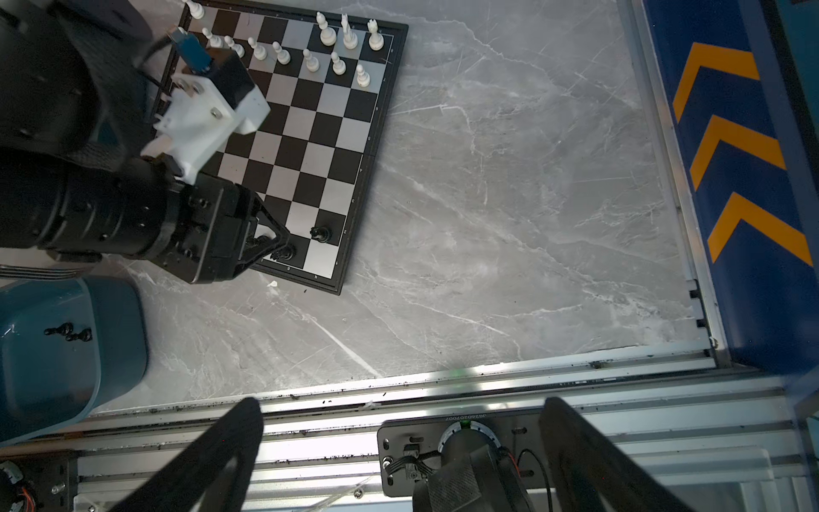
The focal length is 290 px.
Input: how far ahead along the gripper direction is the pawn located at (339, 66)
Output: 34.5 cm.
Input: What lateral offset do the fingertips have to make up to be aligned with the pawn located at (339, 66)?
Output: Left by 6.9 cm.
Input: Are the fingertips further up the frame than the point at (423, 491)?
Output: Yes.
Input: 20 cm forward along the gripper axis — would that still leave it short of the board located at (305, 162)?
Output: Yes.
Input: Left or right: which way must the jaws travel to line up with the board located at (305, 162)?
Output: Left.
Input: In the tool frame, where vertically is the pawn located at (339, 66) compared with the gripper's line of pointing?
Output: Up by 11.4 cm.
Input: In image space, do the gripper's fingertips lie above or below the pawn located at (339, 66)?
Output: Below.
